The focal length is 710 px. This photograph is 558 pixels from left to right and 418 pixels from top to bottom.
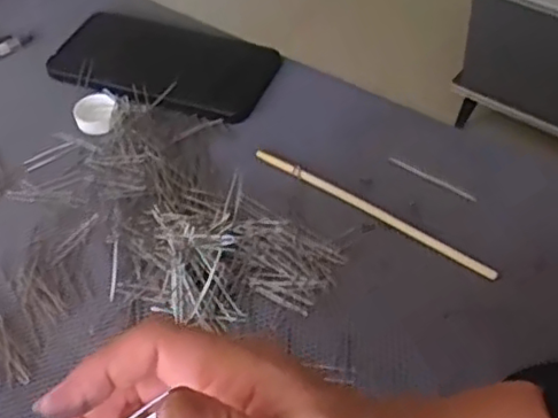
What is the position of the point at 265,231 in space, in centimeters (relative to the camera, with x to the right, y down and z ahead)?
(-0.8, 1.3, 42.7)

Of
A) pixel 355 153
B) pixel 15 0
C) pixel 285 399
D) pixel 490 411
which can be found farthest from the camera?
pixel 15 0

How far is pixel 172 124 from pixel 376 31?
179.8 centimetres

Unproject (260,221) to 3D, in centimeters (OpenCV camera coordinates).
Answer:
(-1.1, 0.7, 43.4)

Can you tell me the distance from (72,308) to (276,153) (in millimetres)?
160

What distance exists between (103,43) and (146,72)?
0.054 m

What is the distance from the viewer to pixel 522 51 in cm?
125.1

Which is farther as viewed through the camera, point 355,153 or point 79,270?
point 355,153

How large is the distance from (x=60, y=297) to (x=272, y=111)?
18.7cm

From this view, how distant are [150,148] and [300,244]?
127 mm

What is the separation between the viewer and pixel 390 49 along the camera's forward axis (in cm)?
219.6

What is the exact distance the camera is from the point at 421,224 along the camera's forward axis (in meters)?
0.429

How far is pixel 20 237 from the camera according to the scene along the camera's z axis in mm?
442

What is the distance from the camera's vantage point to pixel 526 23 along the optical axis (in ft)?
3.989

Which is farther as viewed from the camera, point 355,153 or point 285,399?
point 355,153

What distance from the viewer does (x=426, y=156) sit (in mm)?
458

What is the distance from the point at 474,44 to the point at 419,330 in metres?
1.045

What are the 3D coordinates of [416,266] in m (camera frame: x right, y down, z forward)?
(0.078, 0.033, 0.406)

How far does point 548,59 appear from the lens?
1232mm

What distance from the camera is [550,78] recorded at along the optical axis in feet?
4.125

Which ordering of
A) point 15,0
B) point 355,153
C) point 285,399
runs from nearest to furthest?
point 285,399 < point 355,153 < point 15,0

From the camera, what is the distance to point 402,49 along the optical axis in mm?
2166

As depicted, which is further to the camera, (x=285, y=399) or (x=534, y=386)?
(x=534, y=386)
